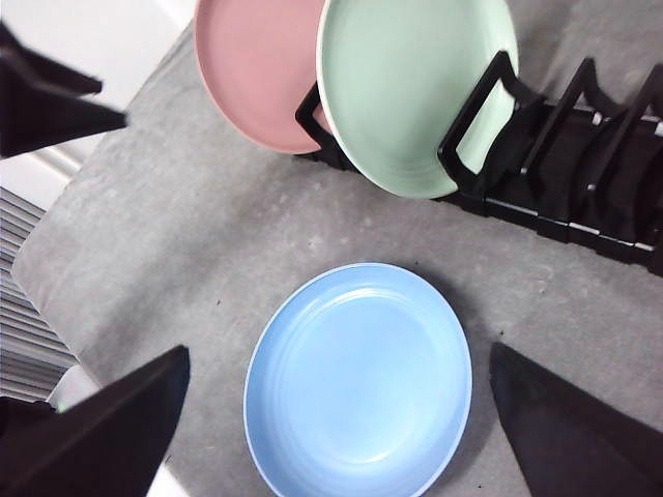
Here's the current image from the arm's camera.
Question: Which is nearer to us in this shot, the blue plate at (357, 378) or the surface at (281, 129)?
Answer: blue plate at (357, 378)

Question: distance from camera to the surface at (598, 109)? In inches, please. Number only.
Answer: 14.2

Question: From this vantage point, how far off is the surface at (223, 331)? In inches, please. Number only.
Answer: 19.3

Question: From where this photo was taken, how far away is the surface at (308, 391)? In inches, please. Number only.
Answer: 15.8

